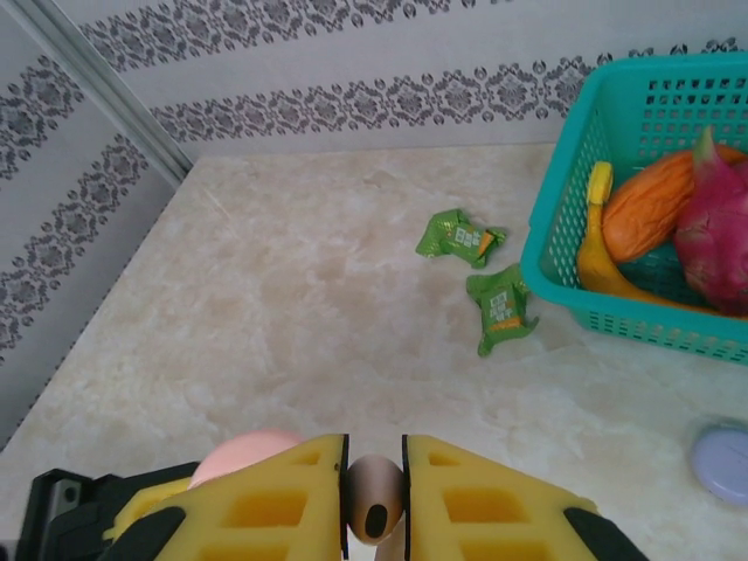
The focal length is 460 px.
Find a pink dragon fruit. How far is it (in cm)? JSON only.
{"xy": [710, 240], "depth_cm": 32.3}
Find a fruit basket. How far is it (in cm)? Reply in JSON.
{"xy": [639, 110], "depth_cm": 43.0}
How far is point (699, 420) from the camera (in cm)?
33.5
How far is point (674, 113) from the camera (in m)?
0.424
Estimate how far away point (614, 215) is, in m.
0.383
